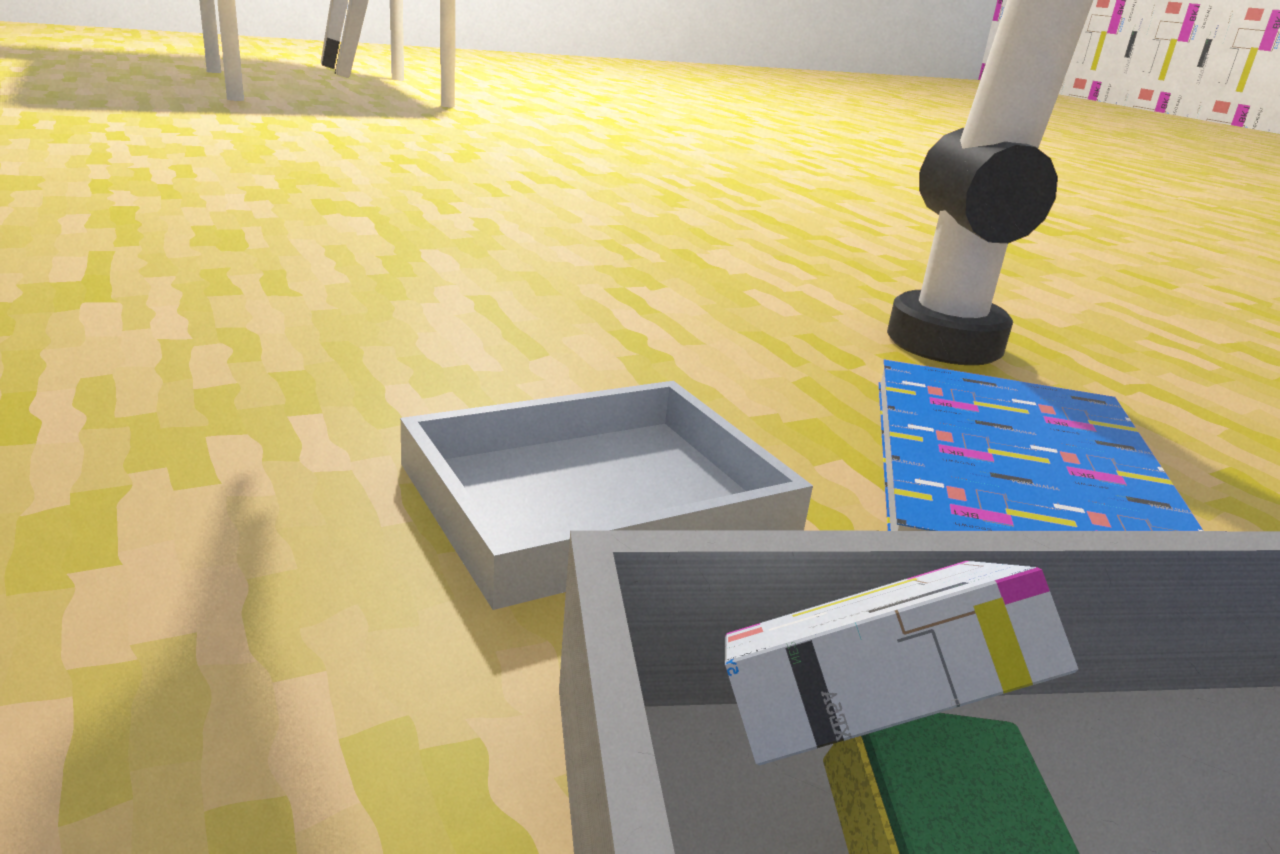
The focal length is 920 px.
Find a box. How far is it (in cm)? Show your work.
Location: (894, 656)
Edge pixels: (736, 700), (1055, 606)
Apparent size = √((1055 − 736)² + (700 − 606)²) = 333 px
True size ≈ 8.5 cm
Distance = focal length × true size / apparent size = 920 × 8.5 / 333 = 23.5 cm
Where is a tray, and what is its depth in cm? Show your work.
Location: (588, 479)
Edge pixels: (433, 515), (788, 467)
Apparent size = √((788 − 433)² + (515 − 467)²) = 358 px
True size ≈ 18.6 cm
Distance = focal length × true size / apparent size = 920 × 18.6 / 358 = 47.8 cm
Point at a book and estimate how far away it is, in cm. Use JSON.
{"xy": [1015, 458], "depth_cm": 55.0}
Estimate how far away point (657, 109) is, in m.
2.037
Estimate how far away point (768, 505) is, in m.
0.465
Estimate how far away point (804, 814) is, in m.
0.316
